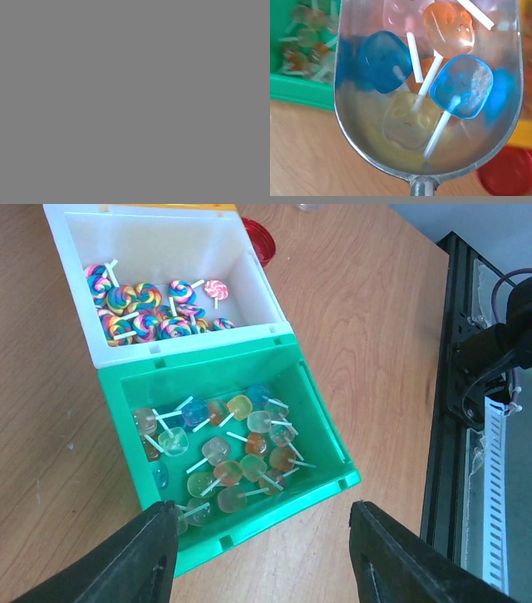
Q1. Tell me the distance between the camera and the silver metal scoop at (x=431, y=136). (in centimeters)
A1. 10.7 cm.

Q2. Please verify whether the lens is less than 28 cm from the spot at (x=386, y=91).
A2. Yes.

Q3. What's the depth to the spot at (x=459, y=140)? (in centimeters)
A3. 10.4 cm.

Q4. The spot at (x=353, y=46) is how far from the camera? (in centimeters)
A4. 12.0 cm.

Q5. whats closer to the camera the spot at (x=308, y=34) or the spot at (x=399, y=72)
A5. The spot at (x=399, y=72).

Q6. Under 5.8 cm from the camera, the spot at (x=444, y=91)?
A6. No.

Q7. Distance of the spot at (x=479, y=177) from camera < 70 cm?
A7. Yes.

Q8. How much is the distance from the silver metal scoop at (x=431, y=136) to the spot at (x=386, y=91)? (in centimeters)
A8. 2.5 cm.

